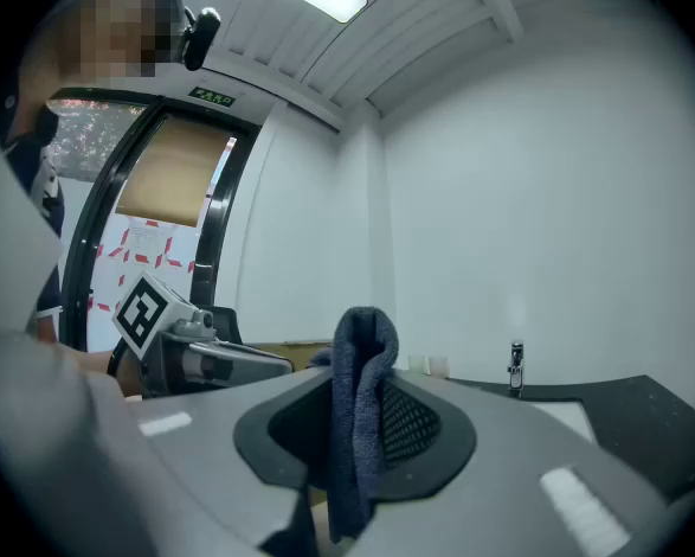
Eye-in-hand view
Q: Which is nearest the camera out of point 464,309 and point 343,307?
A: Point 464,309.
Q: What distance separates point 317,282 from the camera in inches? Roughly is fine.
A: 39 inches.
Q: Do you have the cloth in sight? (Y/N)
A: Y.
